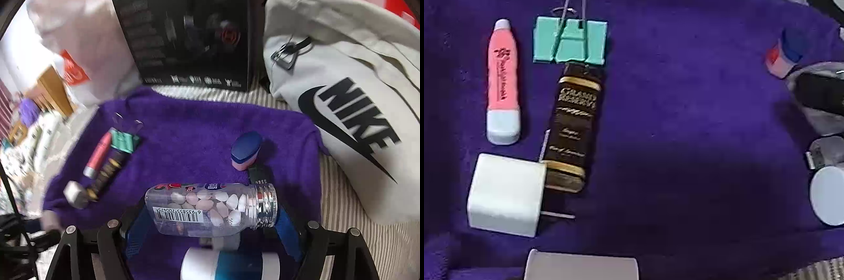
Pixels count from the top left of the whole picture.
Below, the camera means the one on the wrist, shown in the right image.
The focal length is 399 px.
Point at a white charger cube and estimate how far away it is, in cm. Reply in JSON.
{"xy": [506, 194], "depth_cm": 15.4}
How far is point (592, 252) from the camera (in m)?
0.18
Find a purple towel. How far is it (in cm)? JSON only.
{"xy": [687, 128], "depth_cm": 22.4}
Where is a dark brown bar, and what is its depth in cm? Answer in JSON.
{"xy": [574, 128], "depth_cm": 19.5}
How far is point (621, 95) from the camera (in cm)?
22.4
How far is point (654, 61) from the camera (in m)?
0.24
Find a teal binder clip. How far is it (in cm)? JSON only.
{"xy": [571, 39], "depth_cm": 22.1}
